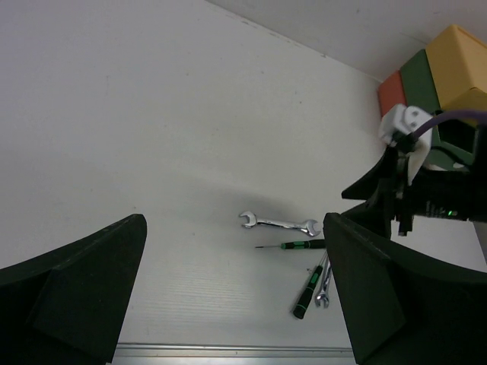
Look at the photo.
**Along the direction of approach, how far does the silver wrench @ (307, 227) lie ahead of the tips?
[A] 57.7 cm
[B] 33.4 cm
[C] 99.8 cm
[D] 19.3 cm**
[D] 19.3 cm

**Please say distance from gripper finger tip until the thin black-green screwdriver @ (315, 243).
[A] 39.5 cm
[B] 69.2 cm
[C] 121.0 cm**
[A] 39.5 cm

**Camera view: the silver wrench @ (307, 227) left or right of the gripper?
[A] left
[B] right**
[B] right

